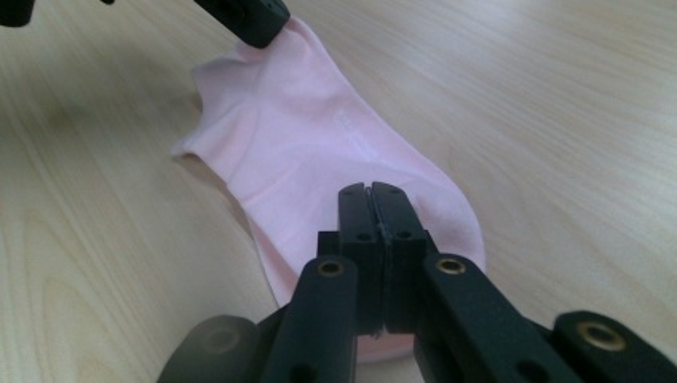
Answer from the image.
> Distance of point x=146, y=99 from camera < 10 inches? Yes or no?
yes
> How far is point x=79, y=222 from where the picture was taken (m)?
0.163
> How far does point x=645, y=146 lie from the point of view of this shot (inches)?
7.2
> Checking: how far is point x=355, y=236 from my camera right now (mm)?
79
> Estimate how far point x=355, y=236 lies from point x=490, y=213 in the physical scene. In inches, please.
4.1
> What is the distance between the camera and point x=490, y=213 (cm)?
16.0
